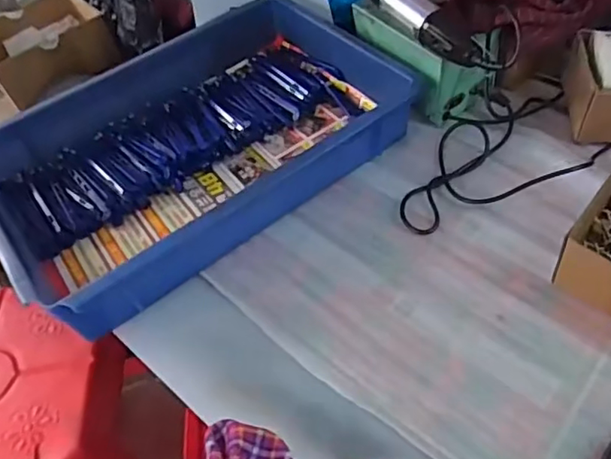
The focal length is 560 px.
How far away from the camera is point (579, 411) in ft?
1.370

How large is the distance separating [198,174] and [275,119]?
0.112 metres

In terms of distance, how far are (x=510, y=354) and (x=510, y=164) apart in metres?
0.210

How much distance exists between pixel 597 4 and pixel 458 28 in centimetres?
14.6

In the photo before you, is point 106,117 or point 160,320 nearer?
point 160,320

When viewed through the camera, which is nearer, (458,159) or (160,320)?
(160,320)

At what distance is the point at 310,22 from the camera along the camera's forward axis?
69.7 cm

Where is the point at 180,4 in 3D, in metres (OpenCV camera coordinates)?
(-0.159, -0.289, 0.728)

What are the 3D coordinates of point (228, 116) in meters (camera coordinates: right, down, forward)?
(-0.091, -0.134, 0.669)

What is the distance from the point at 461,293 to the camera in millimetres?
501

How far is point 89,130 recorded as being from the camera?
670 millimetres

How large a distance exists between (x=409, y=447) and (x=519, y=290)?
6.90 inches

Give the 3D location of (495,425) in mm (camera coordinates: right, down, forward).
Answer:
(148, 152, 423)

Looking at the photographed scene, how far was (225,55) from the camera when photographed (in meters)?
0.737

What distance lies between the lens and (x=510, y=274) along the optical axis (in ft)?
1.655

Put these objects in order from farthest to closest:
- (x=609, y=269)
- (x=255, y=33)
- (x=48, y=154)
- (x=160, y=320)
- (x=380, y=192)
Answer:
(x=255, y=33), (x=48, y=154), (x=380, y=192), (x=160, y=320), (x=609, y=269)

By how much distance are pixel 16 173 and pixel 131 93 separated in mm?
154

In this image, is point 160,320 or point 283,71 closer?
point 160,320

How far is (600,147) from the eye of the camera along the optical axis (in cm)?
57.7

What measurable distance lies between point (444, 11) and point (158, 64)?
1.130 feet

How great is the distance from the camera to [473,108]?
0.644 meters

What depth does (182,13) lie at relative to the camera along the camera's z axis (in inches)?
28.68

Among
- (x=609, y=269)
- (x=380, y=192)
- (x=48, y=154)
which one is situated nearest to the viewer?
(x=609, y=269)
